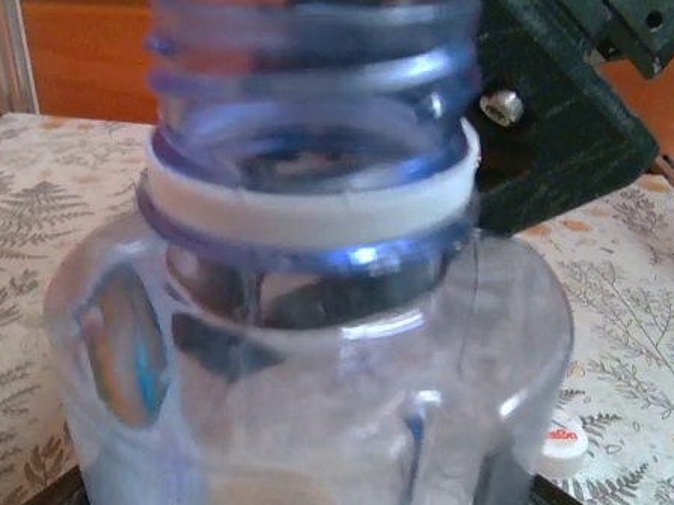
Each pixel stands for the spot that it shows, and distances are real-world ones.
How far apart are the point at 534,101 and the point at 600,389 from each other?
241 millimetres

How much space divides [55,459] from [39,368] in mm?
63

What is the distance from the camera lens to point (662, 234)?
1.529 ft

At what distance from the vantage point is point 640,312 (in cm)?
36.0

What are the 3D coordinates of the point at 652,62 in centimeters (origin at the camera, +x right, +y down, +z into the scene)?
(5.5, -3.3, 10.9)

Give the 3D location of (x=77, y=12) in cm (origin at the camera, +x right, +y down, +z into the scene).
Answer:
(-29.7, -27.5, 66.3)

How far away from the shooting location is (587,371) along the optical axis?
30.6 centimetres

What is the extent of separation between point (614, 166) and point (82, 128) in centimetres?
62.7

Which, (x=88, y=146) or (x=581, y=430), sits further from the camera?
(x=88, y=146)

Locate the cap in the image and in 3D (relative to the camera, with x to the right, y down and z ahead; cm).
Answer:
(563, 445), at (9.1, 7.8, 24.0)

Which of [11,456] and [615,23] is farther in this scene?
[11,456]

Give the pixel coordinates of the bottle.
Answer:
[309, 380]

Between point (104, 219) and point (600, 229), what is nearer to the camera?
point (104, 219)

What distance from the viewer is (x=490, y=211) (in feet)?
0.328

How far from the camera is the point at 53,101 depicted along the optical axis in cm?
71.6

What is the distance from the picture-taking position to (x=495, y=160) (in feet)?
0.336

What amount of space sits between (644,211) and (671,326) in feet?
0.594

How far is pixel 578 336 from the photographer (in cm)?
33.4

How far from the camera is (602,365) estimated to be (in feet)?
1.022
